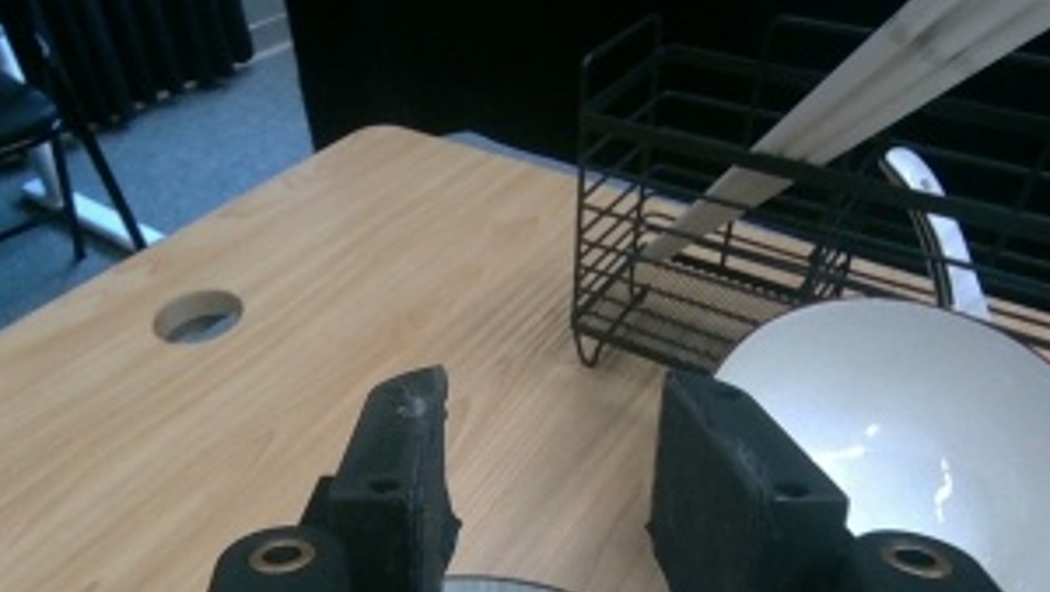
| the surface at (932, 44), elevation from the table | 18.4 centimeters. |
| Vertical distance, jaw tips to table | 16.8 centimeters. |
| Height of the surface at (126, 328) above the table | 0.0 centimeters. |
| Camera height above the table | 25.1 centimeters. |
